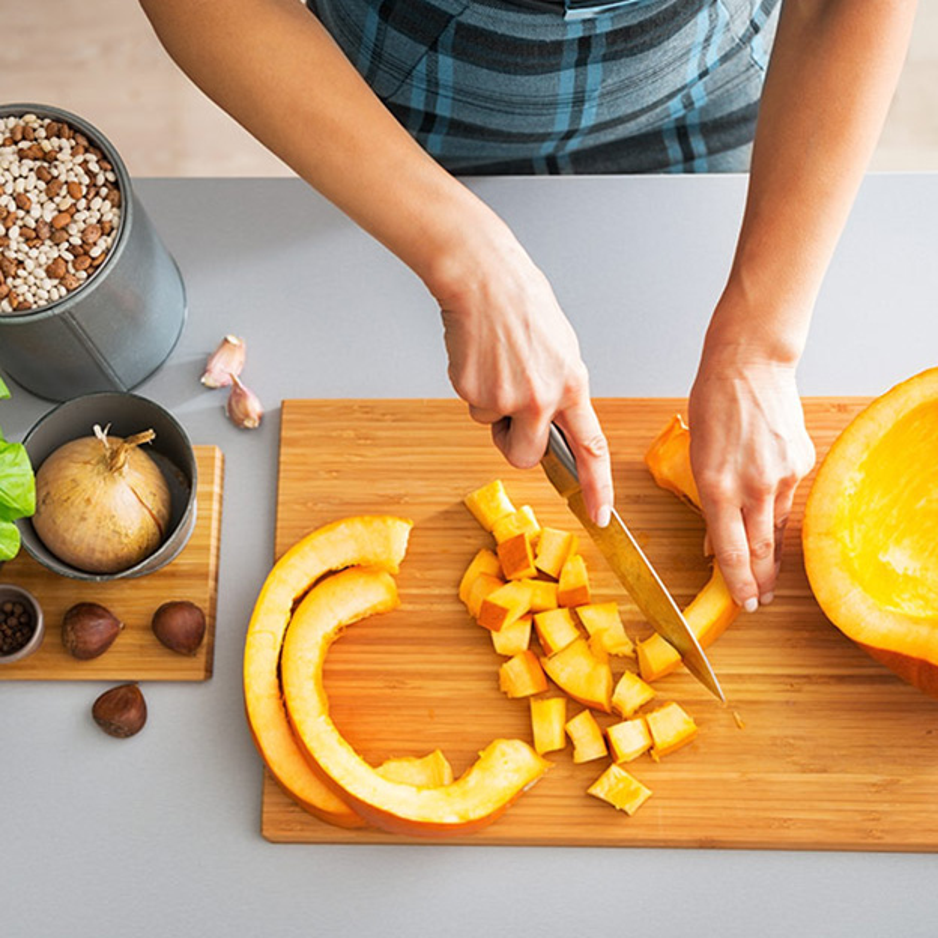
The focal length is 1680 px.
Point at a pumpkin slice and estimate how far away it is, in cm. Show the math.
Pixel: (271, 636)
Edges: (277, 780), (334, 522)
Size in pixels = √((334 - 277)² + (780 - 522)²) = 264 px
Actual size ≈ 18.1 cm
Depth = focal length · actual size / size in pixels = 1680 · 18.1 / 264 = 115.2 cm
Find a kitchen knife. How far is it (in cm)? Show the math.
Pixel: (629, 565)
Edges: (550, 427), (725, 701)
Size in pixels = √((725 - 550)² + (701 - 427)²) = 325 px
Actual size ≈ 21.9 cm
Depth = focal length · actual size / size in pixels = 1680 · 21.9 / 325 = 113.2 cm
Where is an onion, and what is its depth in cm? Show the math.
Pixel: (101, 502)
Edges: (86, 570), (118, 436)
Size in pixels = √((118 - 86)² + (570 - 436)²) = 138 px
Actual size ≈ 9.1 cm
Depth = focal length · actual size / size in pixels = 1680 · 9.1 / 138 = 110.8 cm
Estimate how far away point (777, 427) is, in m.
1.120
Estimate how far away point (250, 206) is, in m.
1.301
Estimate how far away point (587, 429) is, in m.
1.084
